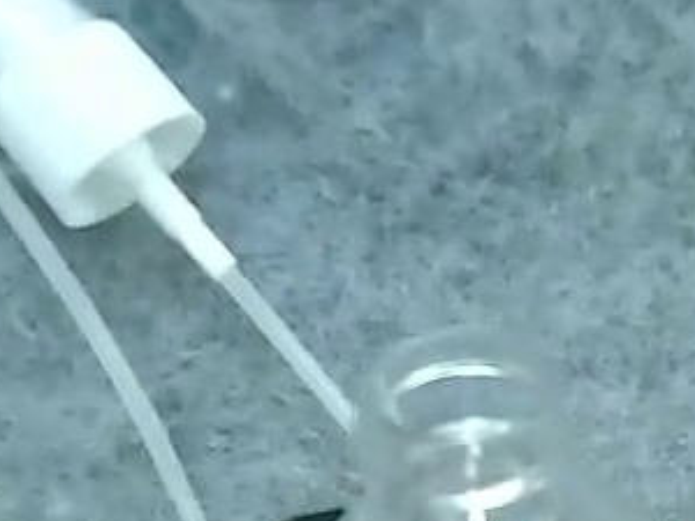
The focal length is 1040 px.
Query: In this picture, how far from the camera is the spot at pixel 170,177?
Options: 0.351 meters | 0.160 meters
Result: 0.160 meters
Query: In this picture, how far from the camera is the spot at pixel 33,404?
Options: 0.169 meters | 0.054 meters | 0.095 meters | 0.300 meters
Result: 0.169 meters
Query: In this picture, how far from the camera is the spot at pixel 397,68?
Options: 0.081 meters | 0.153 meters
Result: 0.153 meters
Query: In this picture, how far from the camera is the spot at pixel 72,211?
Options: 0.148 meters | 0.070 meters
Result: 0.148 meters
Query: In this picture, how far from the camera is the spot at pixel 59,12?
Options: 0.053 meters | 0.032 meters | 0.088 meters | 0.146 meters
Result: 0.146 meters
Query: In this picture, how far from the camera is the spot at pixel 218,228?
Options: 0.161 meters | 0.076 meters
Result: 0.161 meters
